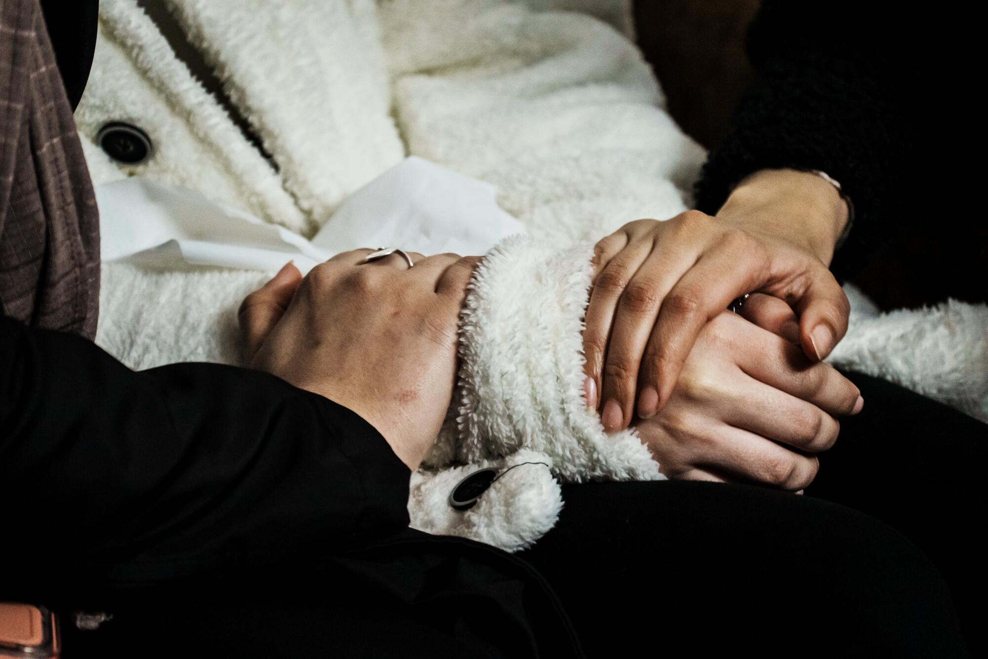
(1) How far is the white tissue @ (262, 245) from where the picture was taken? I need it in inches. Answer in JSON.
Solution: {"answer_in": 18.4}
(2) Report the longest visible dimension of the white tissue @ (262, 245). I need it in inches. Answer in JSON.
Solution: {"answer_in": 7.9}
